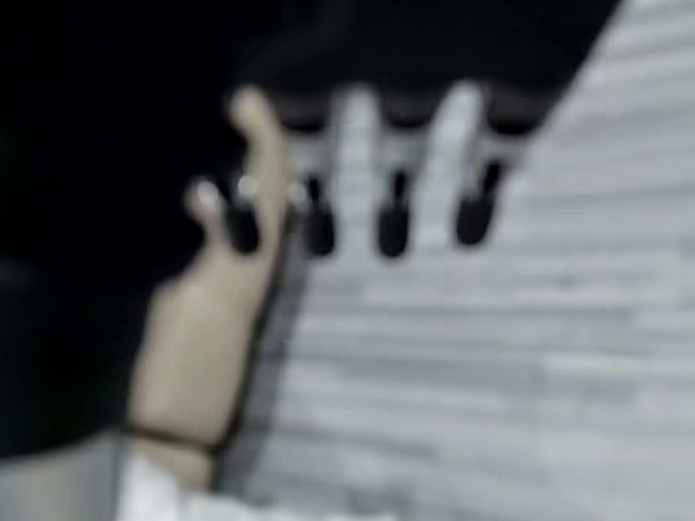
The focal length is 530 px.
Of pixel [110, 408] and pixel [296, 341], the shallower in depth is pixel [110, 408].
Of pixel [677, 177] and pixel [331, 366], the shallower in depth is pixel [677, 177].
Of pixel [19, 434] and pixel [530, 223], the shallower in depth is pixel [19, 434].
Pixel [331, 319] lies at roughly 32.8 in from the camera.
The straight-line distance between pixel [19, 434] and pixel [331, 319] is 30.0 in.
